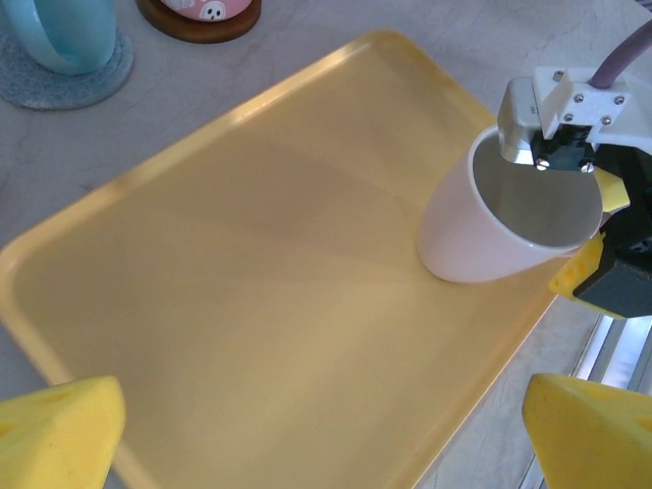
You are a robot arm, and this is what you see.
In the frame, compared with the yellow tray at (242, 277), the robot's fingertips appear lower.
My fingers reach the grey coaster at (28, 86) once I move 211 mm left, 51 mm up and 239 mm forward.
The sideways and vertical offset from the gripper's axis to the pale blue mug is 164 mm left and 83 mm up.
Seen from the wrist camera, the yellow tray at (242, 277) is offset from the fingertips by 52 mm left.
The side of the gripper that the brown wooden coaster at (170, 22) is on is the left.
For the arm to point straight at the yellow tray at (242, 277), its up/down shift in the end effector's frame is 65 mm down.
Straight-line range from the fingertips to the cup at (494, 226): 154 mm.
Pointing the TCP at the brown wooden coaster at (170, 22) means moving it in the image up.
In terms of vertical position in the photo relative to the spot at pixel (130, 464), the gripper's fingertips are further up.
